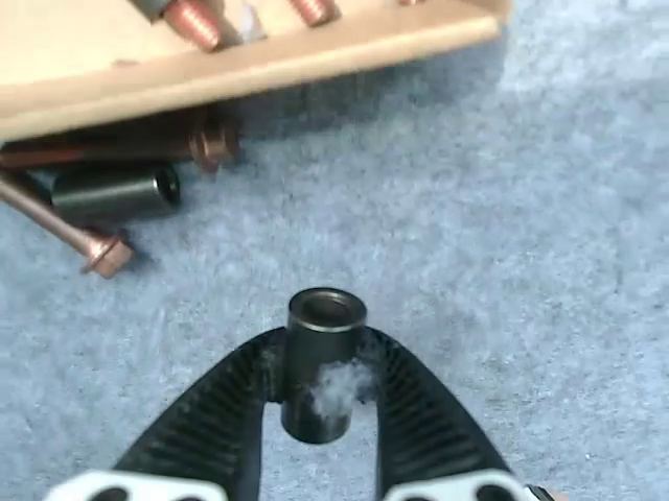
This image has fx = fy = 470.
| estimated depth of the point at (94, 396) | 21.4 centimeters. |
| straight-line distance the point at (76, 285) to the point at (58, 36) | 9.2 centimeters. |
| sensor-to-point at (413, 134) distance | 15.6 centimeters. |
| farther target (the point at (328, 356), the point at (299, 462)) | The point at (299, 462). |
| distance from camera to the point at (76, 285) | 18.3 centimeters. |
